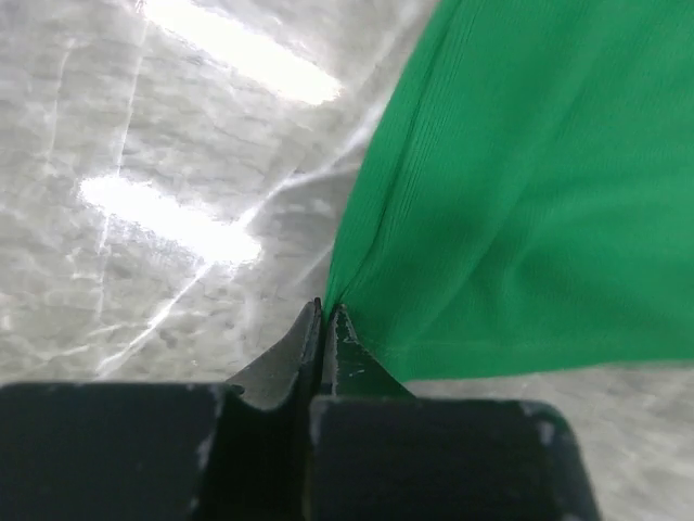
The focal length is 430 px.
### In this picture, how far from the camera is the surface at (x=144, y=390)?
About 3.4 cm.

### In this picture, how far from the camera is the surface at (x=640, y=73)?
About 15.2 cm.

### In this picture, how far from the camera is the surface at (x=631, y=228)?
About 16.7 cm.

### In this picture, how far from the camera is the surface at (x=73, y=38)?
About 13.6 cm.

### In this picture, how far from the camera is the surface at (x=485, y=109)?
About 15.2 cm.

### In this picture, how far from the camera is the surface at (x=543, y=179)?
About 15.8 cm.

